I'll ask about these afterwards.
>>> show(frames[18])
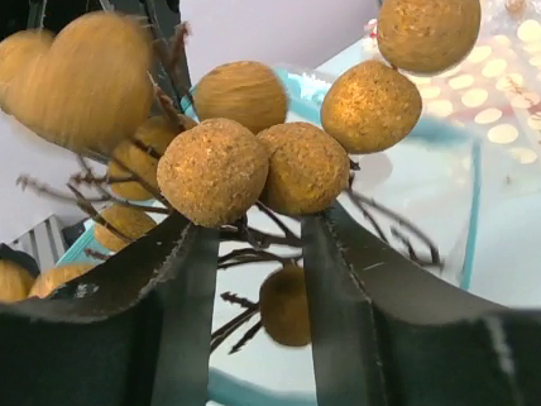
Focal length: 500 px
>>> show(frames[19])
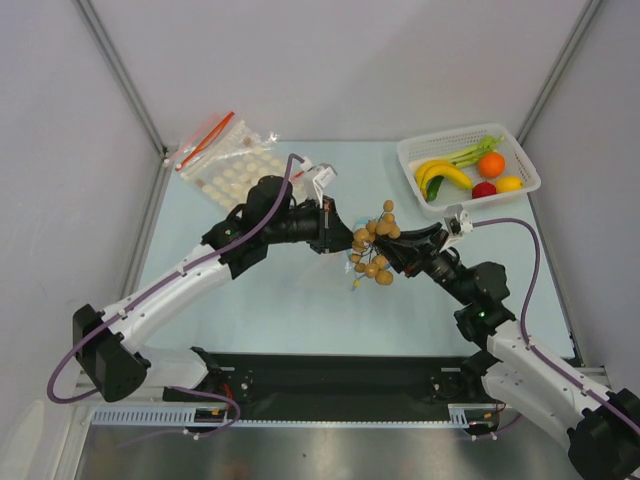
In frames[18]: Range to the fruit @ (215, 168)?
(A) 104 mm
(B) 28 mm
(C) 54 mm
A
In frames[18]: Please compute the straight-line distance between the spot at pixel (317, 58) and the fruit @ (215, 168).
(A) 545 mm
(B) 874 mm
B
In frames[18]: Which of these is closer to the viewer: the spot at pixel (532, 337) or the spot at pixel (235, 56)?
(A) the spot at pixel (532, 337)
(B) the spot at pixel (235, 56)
A
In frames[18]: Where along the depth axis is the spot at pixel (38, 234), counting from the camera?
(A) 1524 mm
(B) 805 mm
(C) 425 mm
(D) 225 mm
B
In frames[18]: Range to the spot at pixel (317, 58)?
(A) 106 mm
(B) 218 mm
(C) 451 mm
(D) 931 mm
D
